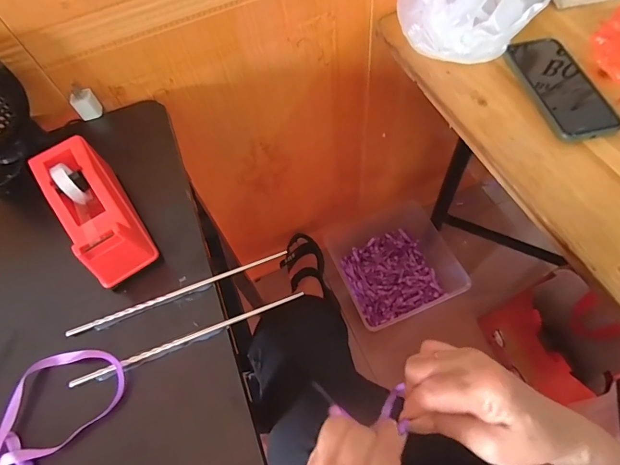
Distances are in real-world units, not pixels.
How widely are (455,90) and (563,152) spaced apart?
0.507 feet

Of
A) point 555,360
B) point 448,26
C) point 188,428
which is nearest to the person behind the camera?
point 188,428

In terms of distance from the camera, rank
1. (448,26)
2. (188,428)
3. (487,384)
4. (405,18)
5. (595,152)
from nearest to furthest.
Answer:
(487,384), (188,428), (595,152), (448,26), (405,18)

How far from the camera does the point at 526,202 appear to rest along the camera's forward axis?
0.418 meters

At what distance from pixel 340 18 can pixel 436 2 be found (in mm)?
143

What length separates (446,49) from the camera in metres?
0.513

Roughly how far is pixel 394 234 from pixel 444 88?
72.3 cm

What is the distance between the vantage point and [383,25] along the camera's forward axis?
1.902ft

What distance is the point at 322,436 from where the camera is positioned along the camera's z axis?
0.876 feet

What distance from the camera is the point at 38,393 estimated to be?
13.74 inches

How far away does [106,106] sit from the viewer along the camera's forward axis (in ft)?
1.747

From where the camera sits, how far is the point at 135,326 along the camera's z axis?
37.0 centimetres

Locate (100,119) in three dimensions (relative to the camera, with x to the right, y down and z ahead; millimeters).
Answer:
(-289, -155, 525)

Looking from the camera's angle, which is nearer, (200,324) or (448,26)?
(200,324)

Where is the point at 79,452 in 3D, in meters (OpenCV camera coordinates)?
(-0.196, 0.188, 0.325)

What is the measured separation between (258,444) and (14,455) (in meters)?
0.205

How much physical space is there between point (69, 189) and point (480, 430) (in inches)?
16.00

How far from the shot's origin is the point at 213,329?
0.357 meters

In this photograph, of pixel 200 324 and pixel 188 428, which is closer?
pixel 188 428

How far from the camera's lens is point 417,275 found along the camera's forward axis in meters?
1.129

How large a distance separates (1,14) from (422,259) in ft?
3.509

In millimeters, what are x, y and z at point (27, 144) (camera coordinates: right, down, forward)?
(-354, -110, 477)

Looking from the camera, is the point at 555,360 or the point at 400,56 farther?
the point at 555,360
